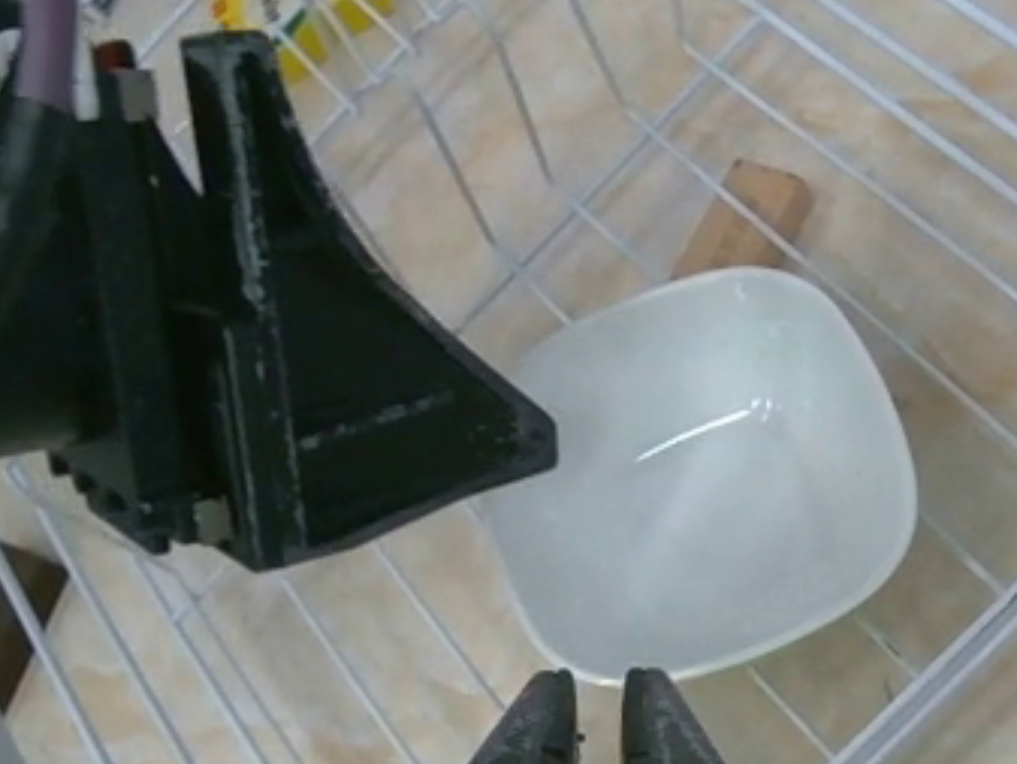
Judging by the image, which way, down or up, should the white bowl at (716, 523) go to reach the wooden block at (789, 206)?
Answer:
Up
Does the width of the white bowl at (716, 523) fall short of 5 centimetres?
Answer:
No
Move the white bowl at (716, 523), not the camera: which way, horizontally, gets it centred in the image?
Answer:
Left
